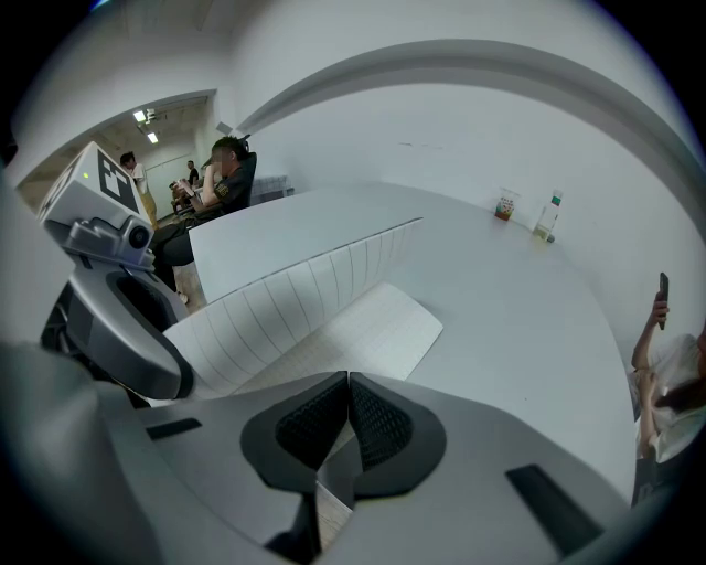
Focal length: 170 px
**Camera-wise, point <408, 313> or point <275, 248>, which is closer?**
Point <408, 313>

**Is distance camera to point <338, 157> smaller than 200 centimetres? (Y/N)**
Y

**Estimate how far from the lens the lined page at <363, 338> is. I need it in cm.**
About 13.2 centimetres

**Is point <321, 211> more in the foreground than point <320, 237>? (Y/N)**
N

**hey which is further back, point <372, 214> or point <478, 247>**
Point <372, 214>

